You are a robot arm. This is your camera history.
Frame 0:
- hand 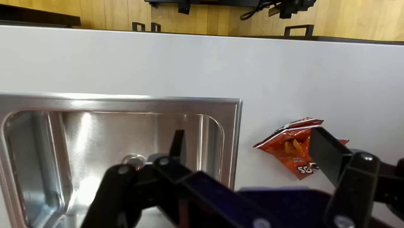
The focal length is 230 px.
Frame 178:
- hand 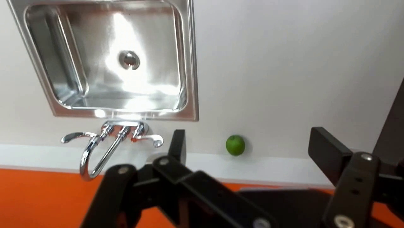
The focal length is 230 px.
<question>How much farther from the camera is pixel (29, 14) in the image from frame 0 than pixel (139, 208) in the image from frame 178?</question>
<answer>86.1 centimeters</answer>
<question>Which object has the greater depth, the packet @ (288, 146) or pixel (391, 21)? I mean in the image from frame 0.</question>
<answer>pixel (391, 21)</answer>
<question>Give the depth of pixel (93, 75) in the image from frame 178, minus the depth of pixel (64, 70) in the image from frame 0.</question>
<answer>36.8 centimeters</answer>
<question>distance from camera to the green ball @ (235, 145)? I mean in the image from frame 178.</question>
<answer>70.9 centimeters</answer>
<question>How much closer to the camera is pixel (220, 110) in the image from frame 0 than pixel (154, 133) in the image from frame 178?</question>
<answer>30.5 centimeters</answer>
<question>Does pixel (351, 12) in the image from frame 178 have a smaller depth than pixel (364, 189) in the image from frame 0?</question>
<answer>no</answer>
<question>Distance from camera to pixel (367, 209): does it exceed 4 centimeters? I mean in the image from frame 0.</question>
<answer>yes</answer>
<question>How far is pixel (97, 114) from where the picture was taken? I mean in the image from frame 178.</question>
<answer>74.8 centimeters</answer>
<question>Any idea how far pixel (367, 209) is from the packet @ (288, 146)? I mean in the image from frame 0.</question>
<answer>36.6 centimeters</answer>
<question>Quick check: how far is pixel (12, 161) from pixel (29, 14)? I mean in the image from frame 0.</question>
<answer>78.6 centimeters</answer>
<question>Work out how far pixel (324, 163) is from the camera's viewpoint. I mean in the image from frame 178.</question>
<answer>14.0 centimeters</answer>
